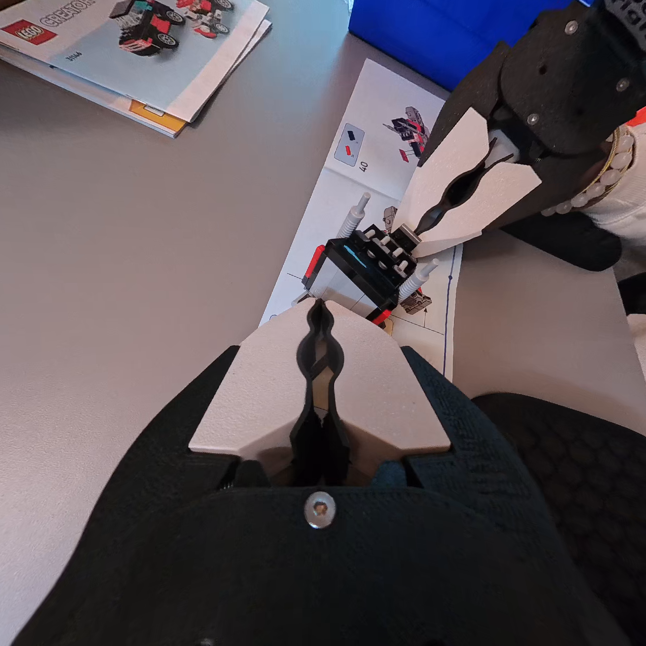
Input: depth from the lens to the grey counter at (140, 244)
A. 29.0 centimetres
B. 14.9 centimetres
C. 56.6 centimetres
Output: B
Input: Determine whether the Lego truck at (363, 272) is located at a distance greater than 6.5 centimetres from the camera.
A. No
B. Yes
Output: B
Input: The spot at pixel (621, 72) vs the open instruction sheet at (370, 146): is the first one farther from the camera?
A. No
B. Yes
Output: A
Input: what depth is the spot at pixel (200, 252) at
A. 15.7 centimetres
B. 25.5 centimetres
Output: A
